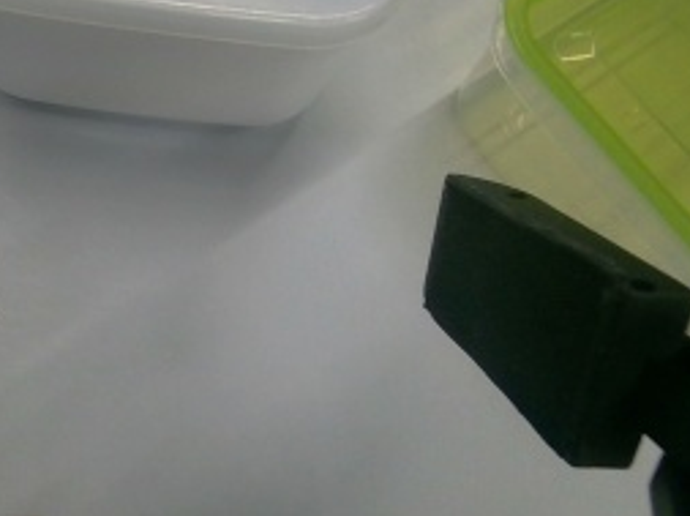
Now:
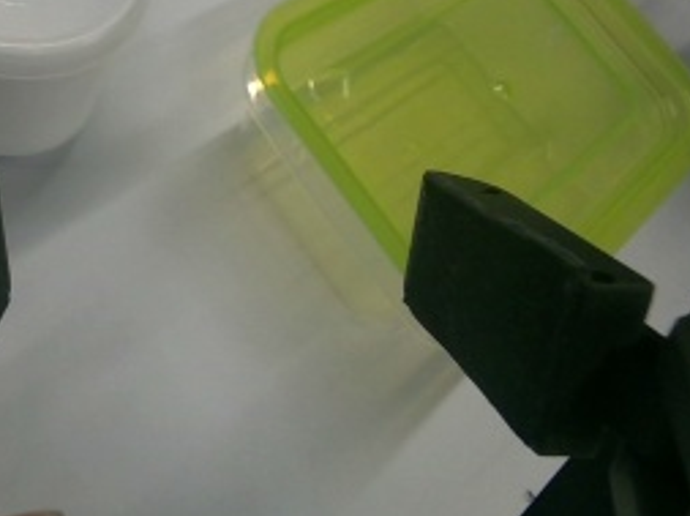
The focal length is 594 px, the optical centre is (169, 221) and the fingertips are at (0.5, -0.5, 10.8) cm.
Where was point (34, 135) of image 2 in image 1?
[277, 104]
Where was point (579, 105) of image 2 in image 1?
out of view
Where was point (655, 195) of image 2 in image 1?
out of view
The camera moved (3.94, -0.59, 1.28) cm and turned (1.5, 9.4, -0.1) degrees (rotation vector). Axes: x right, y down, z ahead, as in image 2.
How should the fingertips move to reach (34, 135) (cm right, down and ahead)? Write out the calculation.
Match in image 1: (277, 104)
Lens distortion: small
With the camera's turn undone = (277, 104) rotated by (-1.5, -9.4, 0.1) degrees = (178, 122)
Shift in x = 178 - 34 = 144 px
Pixels from centre = 178 - 169 = 9 px
Depth = (focal length * move right - pixels from centre * move ahead) / shift = (594 * 3.94 - 9 * 1.28) / 144 = (2340.36 - 11.52) / 144 = 2328.84 / 144 = 16.2 cm
Right of the camera = (x - centre x) * depth / focal length = (34 - 169) * 16.2 / 594 = -3.7 cm
Down from the camera = (y - centre y) * depth / focal length = (135 - 221) * 16.2 / 594 = -2.3 cm
From the fingertips = (right, down, depth) - fingertips = (-3.7, -2.3, 16.2) - (0.5, -0.5, 10.8) = (-4.2, -1.8, 5.4) cm
Would the fingertips close on that exact spot? no
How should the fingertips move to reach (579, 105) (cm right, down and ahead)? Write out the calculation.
Match in image 1: out of view, so can't triangulate
Depth by eye ≈ 25.2 cm
Right of the camera ≈ 17.6 cm
Down from the camera ≈ -5.0 cm
From the fingertips = (right, down, depth) - fingertips = (17.6, -5.0, 25.2) - (0.5, -0.5, 10.8) = (17.1, -4.5, 14.4) cm
Would the fingertips close on that exact spot? no
